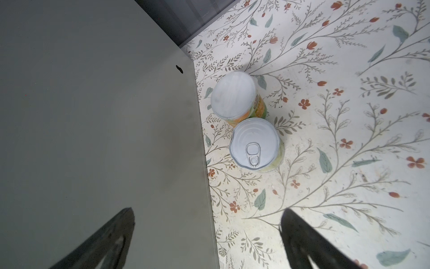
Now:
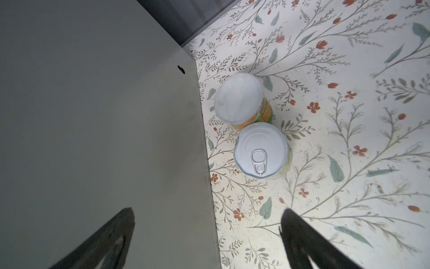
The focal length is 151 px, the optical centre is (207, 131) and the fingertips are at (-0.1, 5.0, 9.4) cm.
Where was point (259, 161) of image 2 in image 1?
[253, 153]
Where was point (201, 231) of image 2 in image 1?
[198, 223]
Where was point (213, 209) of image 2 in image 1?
[211, 203]
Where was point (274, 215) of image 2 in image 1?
[268, 206]
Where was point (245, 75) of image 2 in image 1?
[240, 73]
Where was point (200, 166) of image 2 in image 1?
[197, 163]
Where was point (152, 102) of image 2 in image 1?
[152, 100]
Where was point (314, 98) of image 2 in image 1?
[305, 95]
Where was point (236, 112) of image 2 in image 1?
[231, 108]
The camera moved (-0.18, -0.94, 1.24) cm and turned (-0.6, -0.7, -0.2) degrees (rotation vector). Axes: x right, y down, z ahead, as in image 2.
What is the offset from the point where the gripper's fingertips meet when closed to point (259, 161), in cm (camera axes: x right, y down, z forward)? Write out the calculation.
Match in image 1: (253, 153)
Lens distortion: small
Without the rotation = (253, 153) rotated by (0.6, 0.7, 0.2) degrees = (255, 152)
Shift in y = 152 − 161 = -9 px, too small to triangulate
Depth by eye ≈ 20.8 cm
Right of the camera ≈ 7.2 cm
Down from the camera ≈ 3.9 cm
From the fingertips = (right, down, depth) − fingertips = (7.2, 3.9, 20.8) − (-0.1, 5.0, 9.4) = (7.3, -1.1, 11.4) cm
If I closed now, would that point be between the fingertips? no
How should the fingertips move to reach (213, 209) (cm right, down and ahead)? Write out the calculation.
Match in image 1: (211, 203)
Lens distortion: small
Without the rotation = (211, 203) rotated by (0.6, 0.7, 0.2) degrees = (213, 201)
Shift in y = 201 − 209 = -8 px, too small to triangulate
Depth by eye ≈ 29.1 cm
Right of the camera ≈ 1.3 cm
Down from the camera ≈ 14.1 cm
From the fingertips = (right, down, depth) − fingertips = (1.3, 14.1, 29.1) − (-0.1, 5.0, 9.4) = (1.4, 9.1, 19.7) cm
If I closed now, would that point be between the fingertips? no
